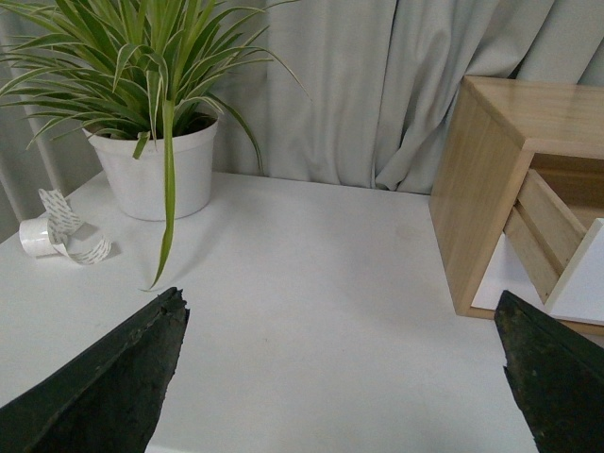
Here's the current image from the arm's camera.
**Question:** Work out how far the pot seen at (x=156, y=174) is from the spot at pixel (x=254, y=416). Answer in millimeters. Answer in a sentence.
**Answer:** A straight line from the pot seen at (x=156, y=174) to the spot at pixel (x=254, y=416) would be 318 millimeters long.

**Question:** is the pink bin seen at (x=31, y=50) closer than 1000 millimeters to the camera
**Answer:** I can't tell, because I don't see any pink bin.

